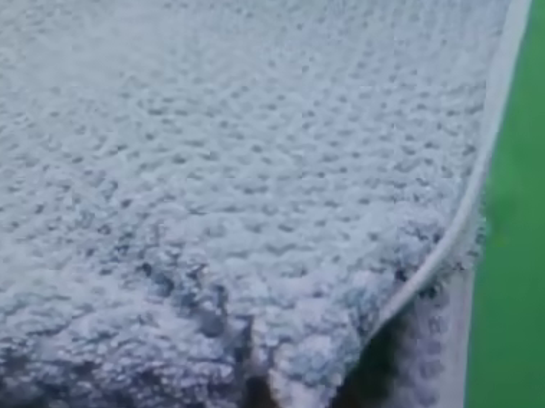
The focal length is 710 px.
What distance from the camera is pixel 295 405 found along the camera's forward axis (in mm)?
103

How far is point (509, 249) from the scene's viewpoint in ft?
0.891

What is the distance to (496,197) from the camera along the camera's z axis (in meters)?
0.277

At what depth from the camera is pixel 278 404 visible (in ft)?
0.341

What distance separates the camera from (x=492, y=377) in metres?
0.262

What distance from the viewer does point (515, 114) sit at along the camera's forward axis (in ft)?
0.926
